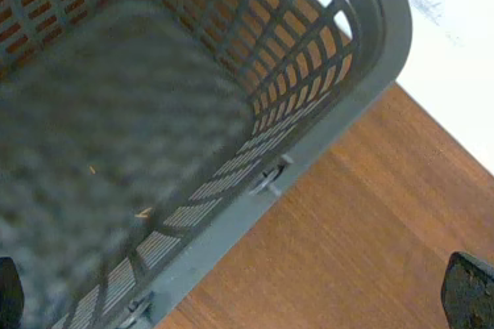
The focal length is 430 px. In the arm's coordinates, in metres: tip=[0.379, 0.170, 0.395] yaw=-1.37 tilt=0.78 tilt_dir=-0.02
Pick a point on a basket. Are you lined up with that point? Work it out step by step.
Basket: at (104, 54)
Where the gripper would land if it went straight down: (180, 268)
Offset right in the picture ≈ -0.076 m
Offset up in the picture ≈ 0.230 m
Picture right, in the arm's axes = (cos(yaw), sin(yaw)) = (cos(-1.37), sin(-1.37)) = (0.199, -0.980)
Picture up, in the arm's axes = (-sin(yaw), cos(yaw)) = (0.980, 0.199)
Move = offset right × picture right + offset up × picture up = -0.076 × (0.199, -0.980) + 0.230 × (0.980, 0.199) = (0.210, 0.120) m
New position = tip + move = (0.379, 0.170) + (0.210, 0.120) = (0.589, 0.290) m
Length of the move = √(0.210² + 0.120²) = 0.242 m
Lined up (within 0.02 m)? 0.242 ≥ 0.02, so no
